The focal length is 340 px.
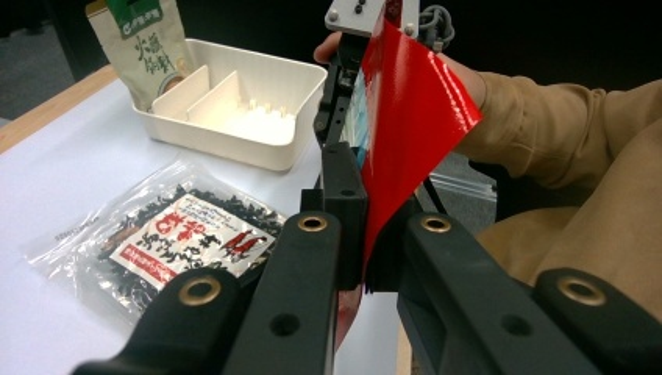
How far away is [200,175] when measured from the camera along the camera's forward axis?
0.414m

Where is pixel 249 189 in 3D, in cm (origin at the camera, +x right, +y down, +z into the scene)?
(-10.1, 0.2, 41.8)

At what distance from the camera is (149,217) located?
348mm

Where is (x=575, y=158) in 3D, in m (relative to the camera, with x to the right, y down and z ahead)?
(0.272, -0.033, 0.374)

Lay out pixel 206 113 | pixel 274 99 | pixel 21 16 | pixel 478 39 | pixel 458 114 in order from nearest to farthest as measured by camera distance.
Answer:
pixel 458 114
pixel 206 113
pixel 274 99
pixel 478 39
pixel 21 16

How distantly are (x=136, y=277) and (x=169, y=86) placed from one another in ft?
0.919

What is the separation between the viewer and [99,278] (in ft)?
0.983

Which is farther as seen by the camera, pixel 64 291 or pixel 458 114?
pixel 64 291

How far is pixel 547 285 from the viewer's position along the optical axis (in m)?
0.061

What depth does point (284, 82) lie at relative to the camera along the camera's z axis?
1.622 feet

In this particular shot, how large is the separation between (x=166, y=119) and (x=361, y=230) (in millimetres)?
404

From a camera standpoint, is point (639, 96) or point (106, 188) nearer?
point (639, 96)

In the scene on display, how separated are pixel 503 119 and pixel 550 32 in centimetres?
43.7

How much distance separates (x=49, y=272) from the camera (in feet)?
1.021

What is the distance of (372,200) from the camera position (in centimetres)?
8.7

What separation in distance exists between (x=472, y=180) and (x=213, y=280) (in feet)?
5.247

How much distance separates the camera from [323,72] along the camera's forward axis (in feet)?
1.535
